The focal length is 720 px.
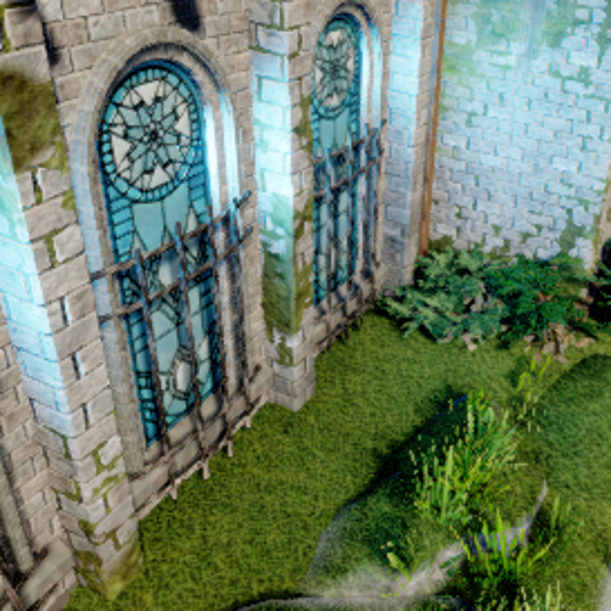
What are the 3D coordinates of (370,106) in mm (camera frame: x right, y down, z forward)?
(900, -2637, 9400)

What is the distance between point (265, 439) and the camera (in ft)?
28.8

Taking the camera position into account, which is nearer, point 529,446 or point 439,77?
point 529,446

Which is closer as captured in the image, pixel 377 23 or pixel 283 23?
pixel 283 23

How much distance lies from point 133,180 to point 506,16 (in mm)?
5978

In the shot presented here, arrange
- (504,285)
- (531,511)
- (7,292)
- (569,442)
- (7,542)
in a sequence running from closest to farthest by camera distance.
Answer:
1. (7,292)
2. (7,542)
3. (531,511)
4. (569,442)
5. (504,285)

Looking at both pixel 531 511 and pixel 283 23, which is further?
pixel 531 511

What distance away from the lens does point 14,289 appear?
5.46 meters

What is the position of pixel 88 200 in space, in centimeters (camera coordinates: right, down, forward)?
(-160, -82, 588)

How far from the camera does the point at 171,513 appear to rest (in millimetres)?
7866

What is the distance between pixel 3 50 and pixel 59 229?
1.22 meters

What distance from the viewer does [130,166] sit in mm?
6378

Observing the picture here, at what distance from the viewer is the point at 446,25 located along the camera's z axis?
10.1 metres

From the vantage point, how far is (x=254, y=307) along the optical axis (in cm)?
847

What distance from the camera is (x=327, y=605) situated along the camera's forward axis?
22.1 feet

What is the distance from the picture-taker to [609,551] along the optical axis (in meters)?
7.29

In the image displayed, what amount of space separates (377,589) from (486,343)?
459cm

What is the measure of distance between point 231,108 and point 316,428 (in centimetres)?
398

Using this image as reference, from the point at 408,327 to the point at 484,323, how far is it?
116cm

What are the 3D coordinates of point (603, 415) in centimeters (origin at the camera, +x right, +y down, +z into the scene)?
(395, 146, 897)

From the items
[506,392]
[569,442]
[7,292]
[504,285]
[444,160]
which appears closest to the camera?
[7,292]

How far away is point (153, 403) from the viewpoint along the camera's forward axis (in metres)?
7.58

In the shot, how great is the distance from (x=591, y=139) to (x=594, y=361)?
3.27 m
